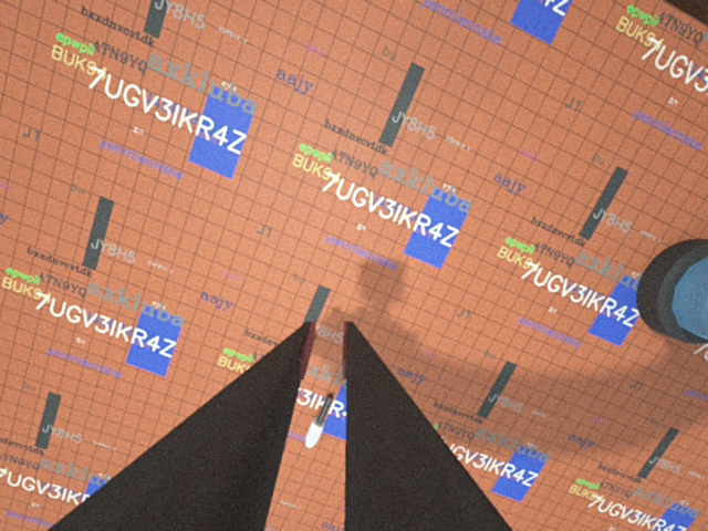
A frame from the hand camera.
Find the distance between the plug near (318, 423) and the camera. I need it in cm. Tell me briefly. -> Approximately 24.8 cm.
Is the surface at (699, 478) nearer to the point the photo was taken from than the surface at (174, 32)? (yes/no) -> no
How far is the plug near (318, 423) from the surface at (89, 290)? I need it in cm. Tell me briefly. -> approx 22.8 cm
Could you work out the distance between the surface at (699, 478) and the surface at (337, 493)? I need it in cm. Tell me briefly. -> Estimated: 37.4 cm.
Let me know the depth of the surface at (460, 240). I need it in cm. Tell me briefly. -> Approximately 23.0 cm.
Give the depth of the surface at (337, 493) relative to the camera. I need it in cm. Tell me briefly. -> About 27.3 cm.
